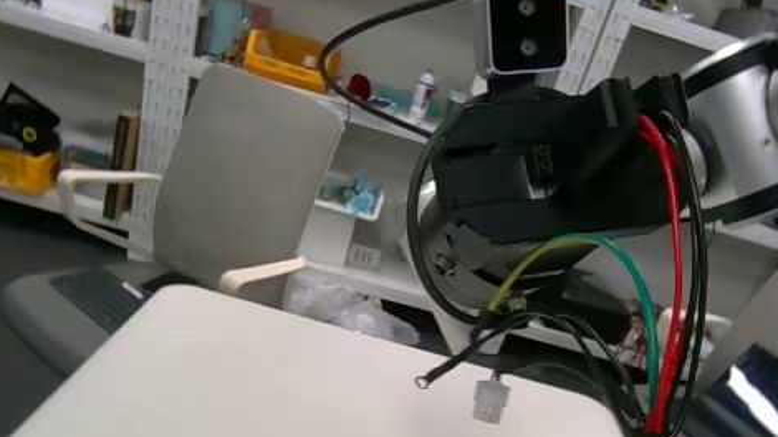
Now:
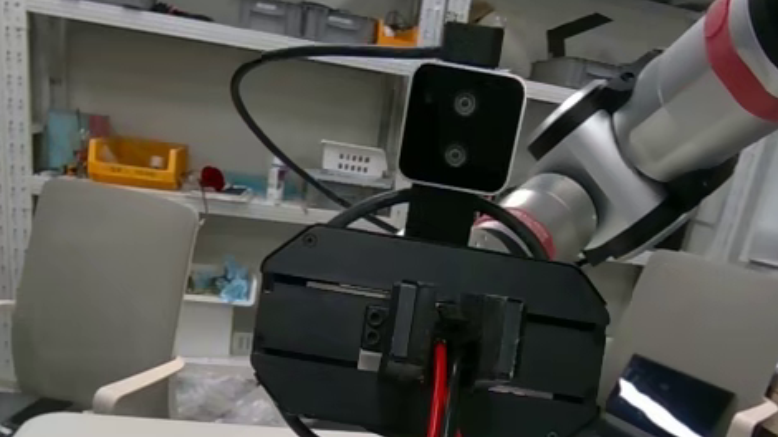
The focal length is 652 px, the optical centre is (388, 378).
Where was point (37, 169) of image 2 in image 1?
[197, 52]
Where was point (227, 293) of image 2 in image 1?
[353, 205]
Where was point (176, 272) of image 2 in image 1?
[311, 174]
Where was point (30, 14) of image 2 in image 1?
out of view
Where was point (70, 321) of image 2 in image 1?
[209, 205]
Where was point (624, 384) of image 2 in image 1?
[735, 372]
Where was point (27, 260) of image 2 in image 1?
[180, 140]
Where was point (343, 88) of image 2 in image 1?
hidden
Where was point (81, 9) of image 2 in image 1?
out of view
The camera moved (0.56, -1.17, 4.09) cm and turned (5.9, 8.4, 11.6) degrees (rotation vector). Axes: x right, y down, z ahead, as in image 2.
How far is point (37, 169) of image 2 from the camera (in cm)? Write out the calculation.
Match in image 1: (197, 52)
Lens distortion: small
Corrected for the turn = (197, 52) rotated by (-5.9, -8.4, -11.6) degrees = (41, 169)
Shift in x = 41 - 37 = 4 px, too small to triangulate
Depth by eye ≈ 243.3 cm
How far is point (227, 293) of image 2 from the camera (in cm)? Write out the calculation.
Match in image 1: (353, 205)
Lens distortion: small
Corrected for the turn = (353, 205) rotated by (-5.9, -8.4, -11.6) degrees = (230, 292)
Shift in x = 230 - 227 = 3 px, too small to triangulate
Depth by eye ≈ 261.8 cm
